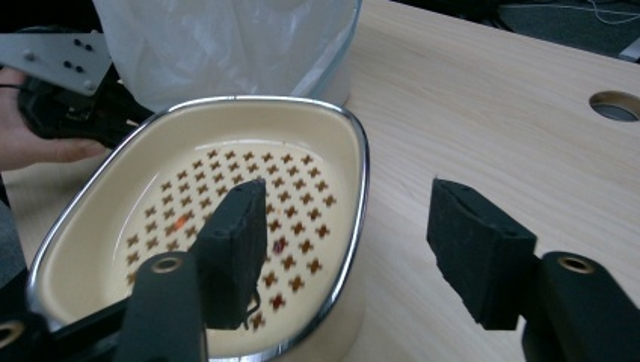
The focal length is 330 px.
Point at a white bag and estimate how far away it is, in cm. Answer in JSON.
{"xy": [196, 49], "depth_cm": 22.8}
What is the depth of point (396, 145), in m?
0.335
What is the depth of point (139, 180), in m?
0.185
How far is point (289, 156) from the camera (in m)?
0.195
